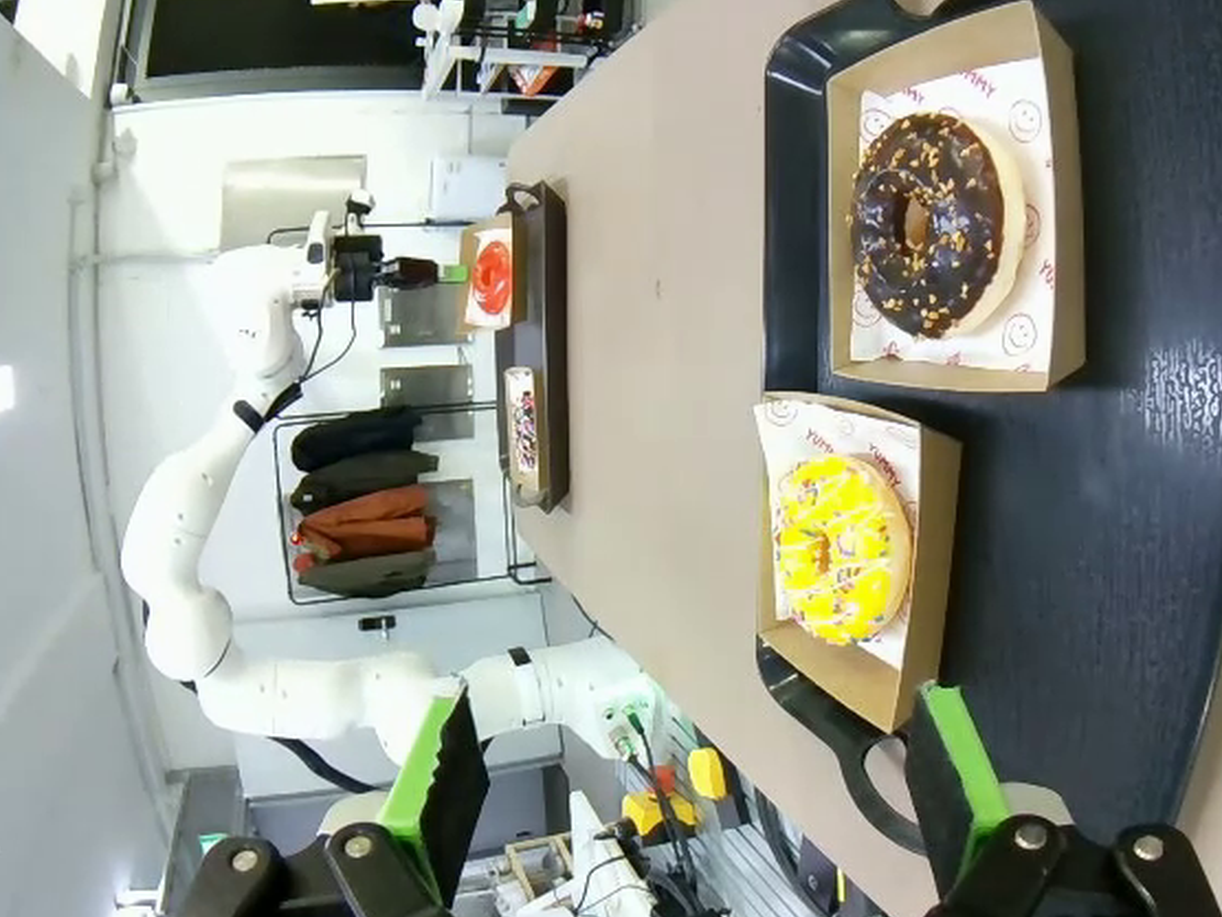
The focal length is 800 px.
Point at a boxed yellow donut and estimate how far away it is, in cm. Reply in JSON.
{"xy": [873, 656], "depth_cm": 37.7}
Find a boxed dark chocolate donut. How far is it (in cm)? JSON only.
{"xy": [954, 284], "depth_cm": 29.0}
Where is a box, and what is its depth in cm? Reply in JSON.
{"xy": [1009, 31], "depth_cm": 26.2}
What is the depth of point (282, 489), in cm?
383.6
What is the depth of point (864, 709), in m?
0.373
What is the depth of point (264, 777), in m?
4.032
